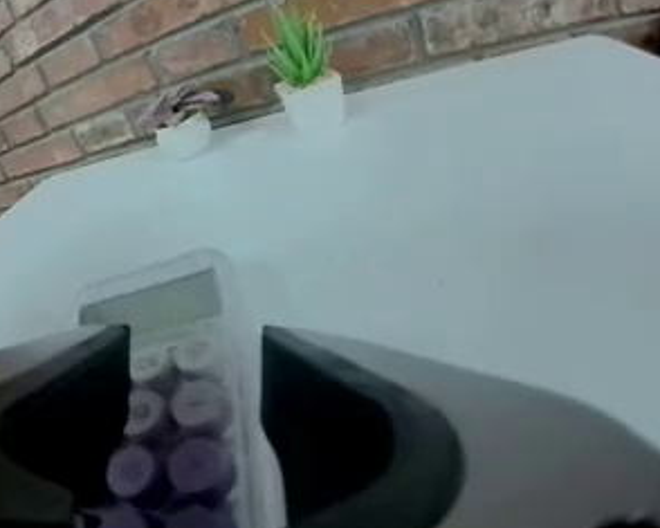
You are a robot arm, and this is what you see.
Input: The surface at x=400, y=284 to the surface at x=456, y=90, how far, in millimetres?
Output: 216
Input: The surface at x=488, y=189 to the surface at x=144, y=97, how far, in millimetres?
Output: 378
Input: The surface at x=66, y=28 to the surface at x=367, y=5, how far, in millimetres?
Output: 368
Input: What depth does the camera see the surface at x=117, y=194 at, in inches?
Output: 11.8
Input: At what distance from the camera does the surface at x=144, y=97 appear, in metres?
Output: 0.337
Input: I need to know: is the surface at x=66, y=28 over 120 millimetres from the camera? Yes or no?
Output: Yes.
